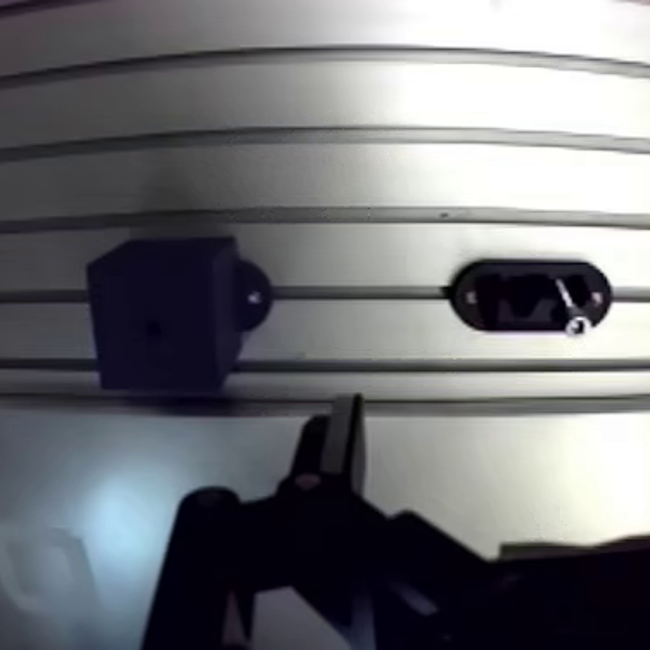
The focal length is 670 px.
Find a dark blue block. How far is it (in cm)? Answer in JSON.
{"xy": [161, 312], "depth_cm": 34.4}
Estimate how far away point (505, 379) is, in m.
0.442
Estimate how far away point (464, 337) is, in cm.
43.1
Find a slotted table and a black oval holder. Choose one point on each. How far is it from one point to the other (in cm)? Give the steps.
Slotted table: at (370, 154), depth ≈ 39.1 cm
Black oval holder: at (531, 298), depth ≈ 39.8 cm
Offset in the image plane ≈ 13.0 cm
Depth offset = 39.8 - 39.1 = 0.7 cm
Straight-line distance = √(offset in the image plane² + depth offset²) = √(13.0² + 0.7²) = 13.0 cm
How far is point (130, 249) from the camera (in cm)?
37.5
